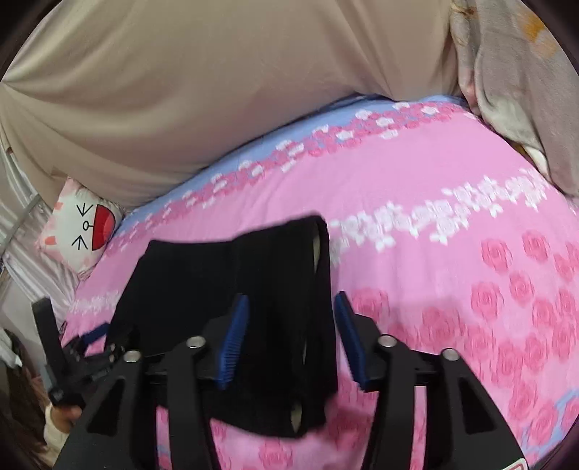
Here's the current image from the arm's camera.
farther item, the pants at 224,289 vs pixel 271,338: pants at 224,289
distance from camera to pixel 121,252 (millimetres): 570
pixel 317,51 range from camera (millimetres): 331
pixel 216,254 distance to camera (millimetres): 243
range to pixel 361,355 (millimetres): 71
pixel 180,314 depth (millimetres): 213
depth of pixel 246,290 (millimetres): 185
